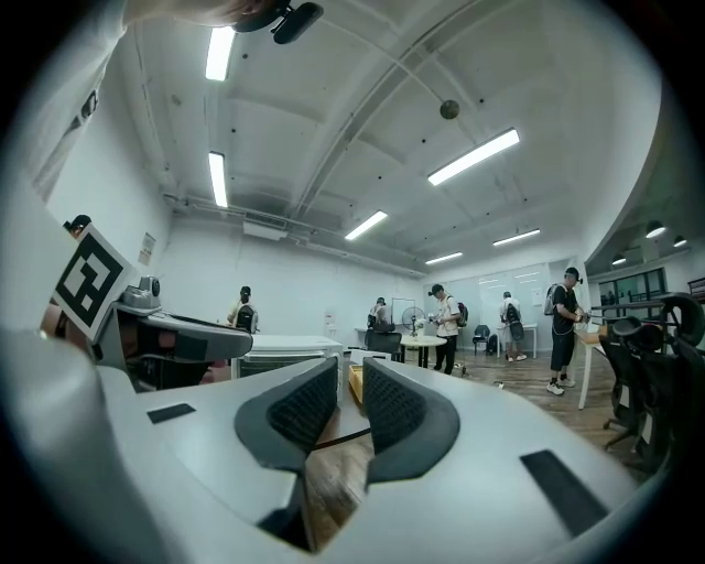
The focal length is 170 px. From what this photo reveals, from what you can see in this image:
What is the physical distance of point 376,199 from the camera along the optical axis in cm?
350.1

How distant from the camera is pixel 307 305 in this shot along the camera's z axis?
13.328ft

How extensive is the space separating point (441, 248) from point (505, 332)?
347.3cm

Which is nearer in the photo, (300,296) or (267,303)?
(267,303)

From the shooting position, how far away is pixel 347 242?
4.578 metres

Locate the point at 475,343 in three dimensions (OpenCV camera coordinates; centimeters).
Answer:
(333.7, 177.8, 379.1)

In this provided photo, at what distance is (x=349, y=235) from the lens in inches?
139.97

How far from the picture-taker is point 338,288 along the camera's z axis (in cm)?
459.3

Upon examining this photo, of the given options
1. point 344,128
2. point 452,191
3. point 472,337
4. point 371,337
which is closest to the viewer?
point 344,128

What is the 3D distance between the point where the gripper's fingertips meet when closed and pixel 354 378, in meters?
0.852

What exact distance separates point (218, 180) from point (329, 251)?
2985mm

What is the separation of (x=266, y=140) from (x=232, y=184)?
1344mm

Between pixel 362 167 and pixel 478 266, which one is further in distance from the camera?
pixel 478 266

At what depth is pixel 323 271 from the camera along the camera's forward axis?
4.449 metres

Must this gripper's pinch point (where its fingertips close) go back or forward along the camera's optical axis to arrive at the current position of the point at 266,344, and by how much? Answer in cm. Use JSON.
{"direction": "forward", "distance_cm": 44.2}

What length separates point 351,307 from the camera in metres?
4.697

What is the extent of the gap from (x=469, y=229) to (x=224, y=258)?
21.177 ft

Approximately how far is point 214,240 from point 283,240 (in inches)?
66.02

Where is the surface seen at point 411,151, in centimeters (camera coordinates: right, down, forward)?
(93.6, -203.7, 222.1)

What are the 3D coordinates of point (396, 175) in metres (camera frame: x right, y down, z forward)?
(0.802, -1.917, 2.784)

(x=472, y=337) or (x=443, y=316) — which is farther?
(x=472, y=337)

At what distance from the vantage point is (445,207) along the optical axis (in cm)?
355.8

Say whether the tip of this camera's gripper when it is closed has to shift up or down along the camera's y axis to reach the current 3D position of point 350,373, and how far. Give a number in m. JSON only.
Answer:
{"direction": "down", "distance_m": 0.513}

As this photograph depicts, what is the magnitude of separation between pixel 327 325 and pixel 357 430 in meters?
3.902

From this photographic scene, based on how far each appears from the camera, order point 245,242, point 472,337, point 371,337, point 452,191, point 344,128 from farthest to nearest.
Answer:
point 472,337 → point 245,242 → point 452,191 → point 371,337 → point 344,128

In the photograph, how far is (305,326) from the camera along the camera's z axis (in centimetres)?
393.5

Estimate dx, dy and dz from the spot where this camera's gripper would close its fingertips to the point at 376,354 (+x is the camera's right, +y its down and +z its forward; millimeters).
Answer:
(279, 844, 1748)
